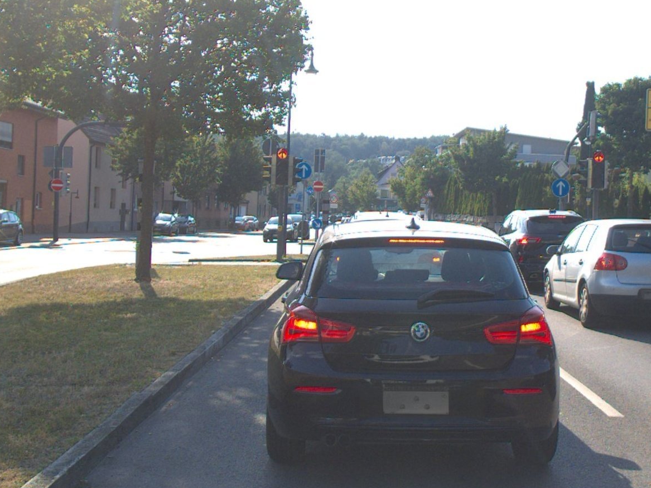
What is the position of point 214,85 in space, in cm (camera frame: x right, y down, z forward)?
(-206, -281, 1681)

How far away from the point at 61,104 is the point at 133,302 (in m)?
3.93

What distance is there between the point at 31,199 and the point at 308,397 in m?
51.2

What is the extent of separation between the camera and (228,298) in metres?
14.8

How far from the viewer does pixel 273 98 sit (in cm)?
1640

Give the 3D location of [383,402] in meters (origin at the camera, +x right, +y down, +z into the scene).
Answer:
(0.31, 0.80, 4.79)

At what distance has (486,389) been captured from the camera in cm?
480

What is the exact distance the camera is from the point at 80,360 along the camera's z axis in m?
8.58

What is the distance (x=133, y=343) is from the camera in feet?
31.5

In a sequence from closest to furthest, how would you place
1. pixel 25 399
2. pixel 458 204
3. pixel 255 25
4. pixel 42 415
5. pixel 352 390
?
pixel 352 390
pixel 42 415
pixel 25 399
pixel 255 25
pixel 458 204

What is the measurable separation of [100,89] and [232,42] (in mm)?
2438

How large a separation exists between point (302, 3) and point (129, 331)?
27.8 ft

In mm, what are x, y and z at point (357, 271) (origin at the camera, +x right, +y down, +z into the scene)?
(224, 180, 6225)

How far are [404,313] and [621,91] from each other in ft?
172

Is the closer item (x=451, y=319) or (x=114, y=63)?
(x=451, y=319)

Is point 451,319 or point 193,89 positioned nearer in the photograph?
point 451,319

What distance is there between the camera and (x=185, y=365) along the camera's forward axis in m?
8.37

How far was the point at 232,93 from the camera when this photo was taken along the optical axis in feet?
52.4

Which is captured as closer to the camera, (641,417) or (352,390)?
(352,390)

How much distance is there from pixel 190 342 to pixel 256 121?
8.23 meters

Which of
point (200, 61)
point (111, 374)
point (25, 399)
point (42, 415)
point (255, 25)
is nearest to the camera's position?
point (42, 415)

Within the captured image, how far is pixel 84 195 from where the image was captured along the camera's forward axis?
61.8 metres

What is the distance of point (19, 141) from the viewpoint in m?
51.1
